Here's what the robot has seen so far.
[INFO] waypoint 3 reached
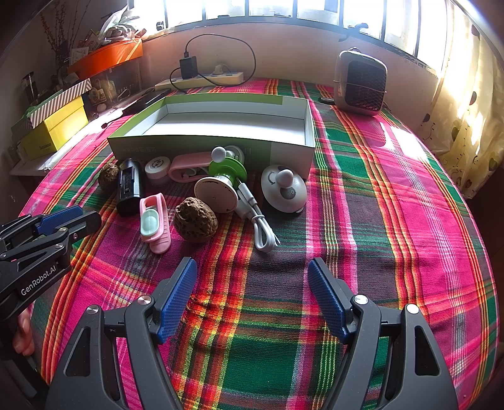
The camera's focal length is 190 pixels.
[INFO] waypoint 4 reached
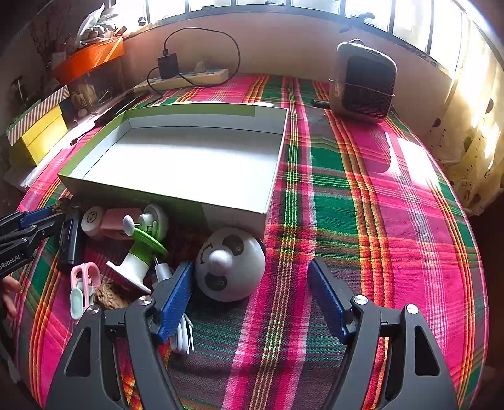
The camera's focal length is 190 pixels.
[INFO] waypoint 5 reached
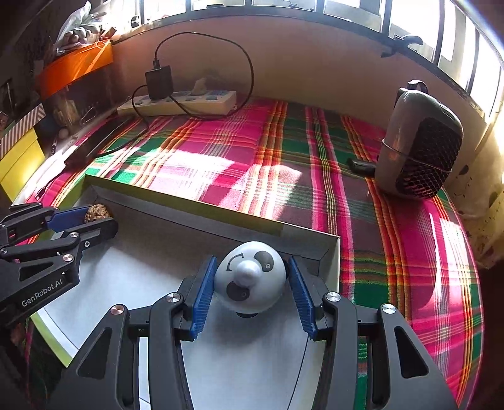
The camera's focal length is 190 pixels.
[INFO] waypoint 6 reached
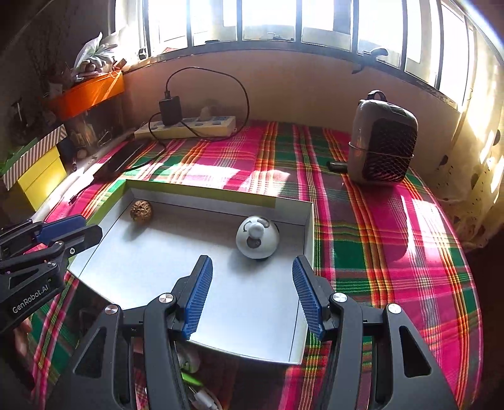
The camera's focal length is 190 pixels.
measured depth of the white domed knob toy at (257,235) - 176 mm
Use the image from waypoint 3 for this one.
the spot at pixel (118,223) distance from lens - 145 mm
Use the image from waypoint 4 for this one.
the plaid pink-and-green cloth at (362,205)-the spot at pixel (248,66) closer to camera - The plaid pink-and-green cloth at (362,205)
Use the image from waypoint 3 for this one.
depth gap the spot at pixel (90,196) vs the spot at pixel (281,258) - 44 mm
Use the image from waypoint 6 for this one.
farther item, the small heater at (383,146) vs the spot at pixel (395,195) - The spot at pixel (395,195)
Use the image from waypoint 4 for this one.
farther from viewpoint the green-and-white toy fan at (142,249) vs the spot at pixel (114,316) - The green-and-white toy fan at (142,249)
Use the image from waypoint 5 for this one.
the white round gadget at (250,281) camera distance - 99 mm
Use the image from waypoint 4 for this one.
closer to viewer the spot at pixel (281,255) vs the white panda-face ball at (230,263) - The white panda-face ball at (230,263)
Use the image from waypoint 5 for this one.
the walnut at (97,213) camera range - 133 mm
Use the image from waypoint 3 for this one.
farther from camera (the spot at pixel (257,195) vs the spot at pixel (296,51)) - The spot at pixel (296,51)
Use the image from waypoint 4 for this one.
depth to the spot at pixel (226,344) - 93 mm
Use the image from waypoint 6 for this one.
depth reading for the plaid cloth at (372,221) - 215 mm
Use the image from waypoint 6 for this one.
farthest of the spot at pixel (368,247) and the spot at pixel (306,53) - The spot at pixel (306,53)
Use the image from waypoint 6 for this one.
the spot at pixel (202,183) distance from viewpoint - 268 mm
